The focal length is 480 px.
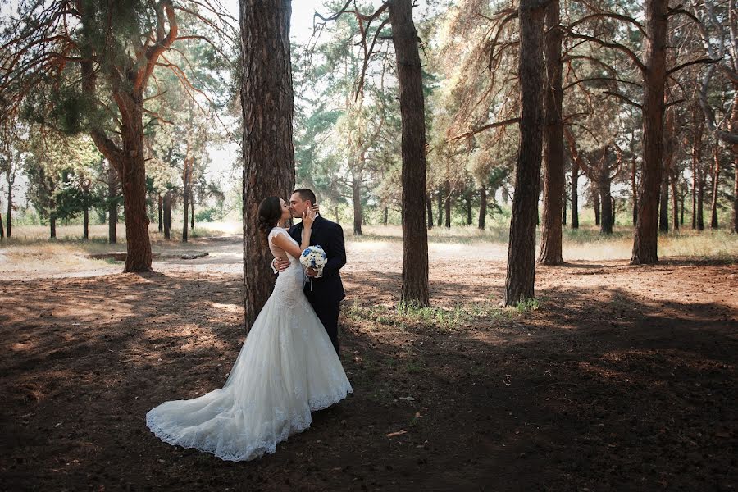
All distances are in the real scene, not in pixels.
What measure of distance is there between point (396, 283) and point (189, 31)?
10.7 metres

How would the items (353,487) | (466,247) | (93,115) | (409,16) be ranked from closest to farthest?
(353,487), (409,16), (93,115), (466,247)

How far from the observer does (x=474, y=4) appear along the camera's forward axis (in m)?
11.9

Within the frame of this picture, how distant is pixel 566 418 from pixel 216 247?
3140cm

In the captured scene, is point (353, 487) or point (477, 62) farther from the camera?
point (477, 62)

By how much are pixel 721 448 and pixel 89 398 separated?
600 centimetres

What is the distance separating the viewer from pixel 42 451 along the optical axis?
4105 millimetres

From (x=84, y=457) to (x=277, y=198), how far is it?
2.77 meters

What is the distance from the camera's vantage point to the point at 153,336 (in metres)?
7.54

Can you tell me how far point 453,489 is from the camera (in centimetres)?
349

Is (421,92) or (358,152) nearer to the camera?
(421,92)

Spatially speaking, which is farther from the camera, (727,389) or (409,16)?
(409,16)

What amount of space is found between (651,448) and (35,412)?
577 centimetres

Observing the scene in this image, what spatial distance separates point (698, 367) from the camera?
5469 millimetres

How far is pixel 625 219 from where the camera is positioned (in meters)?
58.6

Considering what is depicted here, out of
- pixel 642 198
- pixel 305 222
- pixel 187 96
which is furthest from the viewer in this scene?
pixel 187 96

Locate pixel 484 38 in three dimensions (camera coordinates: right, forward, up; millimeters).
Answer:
(3089, 12977, 5574)

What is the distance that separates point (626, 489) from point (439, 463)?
1326 mm

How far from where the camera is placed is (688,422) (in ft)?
14.2

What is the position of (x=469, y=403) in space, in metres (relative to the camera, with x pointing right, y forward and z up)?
(1.04, 5.01, -1.63)

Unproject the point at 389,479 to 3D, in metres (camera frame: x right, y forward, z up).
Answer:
(0.15, 3.66, -1.77)

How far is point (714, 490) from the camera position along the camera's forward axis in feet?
10.9

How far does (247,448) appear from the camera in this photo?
4012mm
